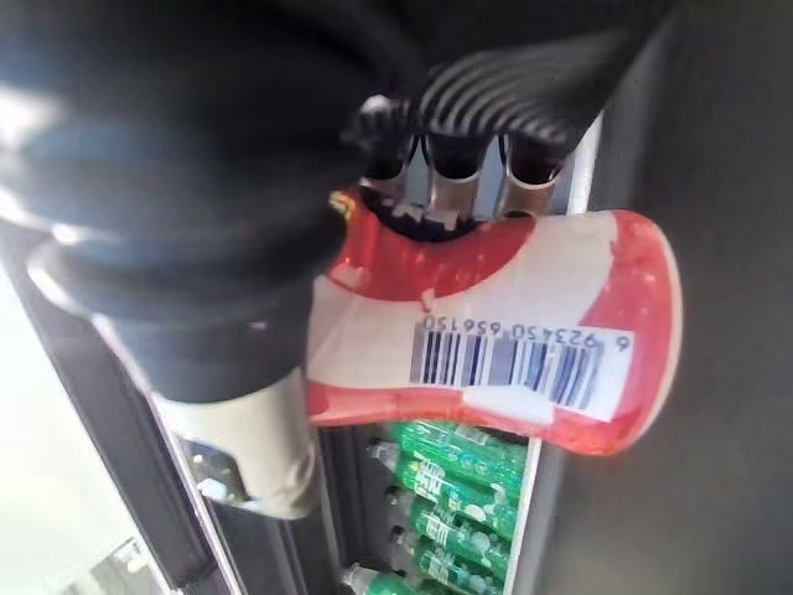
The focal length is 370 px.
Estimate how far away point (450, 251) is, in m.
0.092
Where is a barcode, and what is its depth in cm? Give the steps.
Position in the image: (560, 372)
Edges: (411, 358), (596, 376)
Size in pixels = √((596 - 411)² + (376 - 358)²) = 186 px
Real size ≈ 4.0 cm
Depth = focal length · real size / size in pixels = 370 · 4.0 / 186 = 8.0 cm
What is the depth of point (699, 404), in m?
0.239
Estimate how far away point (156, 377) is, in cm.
6.7
